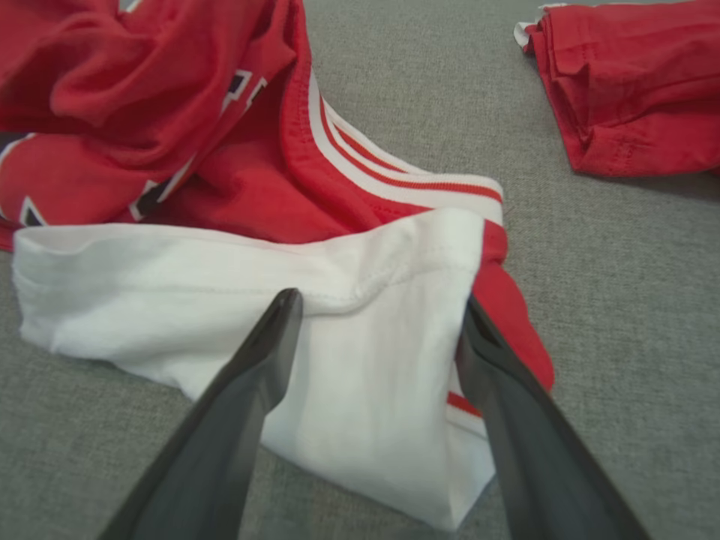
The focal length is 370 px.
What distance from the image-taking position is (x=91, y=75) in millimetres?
91

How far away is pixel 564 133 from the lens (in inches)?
6.64

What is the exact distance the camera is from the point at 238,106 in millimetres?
117

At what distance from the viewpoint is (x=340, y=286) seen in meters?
0.105

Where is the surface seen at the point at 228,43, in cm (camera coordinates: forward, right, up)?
(10.3, -3.7, 6.4)

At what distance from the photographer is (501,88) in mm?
193

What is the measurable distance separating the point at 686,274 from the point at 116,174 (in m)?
0.193

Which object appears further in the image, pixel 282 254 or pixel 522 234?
pixel 522 234

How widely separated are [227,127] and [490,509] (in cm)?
13.6

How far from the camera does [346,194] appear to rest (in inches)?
4.73

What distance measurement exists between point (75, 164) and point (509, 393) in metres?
0.128

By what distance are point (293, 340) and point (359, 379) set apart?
0.063ft

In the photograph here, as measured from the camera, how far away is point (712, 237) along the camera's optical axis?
5.52 inches

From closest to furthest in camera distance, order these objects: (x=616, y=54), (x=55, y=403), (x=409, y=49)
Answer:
(x=55, y=403) < (x=616, y=54) < (x=409, y=49)

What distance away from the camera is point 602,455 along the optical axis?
10.4 cm

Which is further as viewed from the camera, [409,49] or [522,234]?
[409,49]

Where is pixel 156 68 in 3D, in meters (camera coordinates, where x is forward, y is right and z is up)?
(0.091, -0.051, 0.051)

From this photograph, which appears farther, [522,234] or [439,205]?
[522,234]

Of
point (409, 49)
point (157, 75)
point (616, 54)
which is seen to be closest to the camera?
point (157, 75)

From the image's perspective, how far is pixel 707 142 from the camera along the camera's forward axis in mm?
137

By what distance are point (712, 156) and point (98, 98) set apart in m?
0.203

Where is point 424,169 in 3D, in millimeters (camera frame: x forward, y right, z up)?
(159, 28, 44)

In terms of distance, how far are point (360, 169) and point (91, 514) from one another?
13.5cm
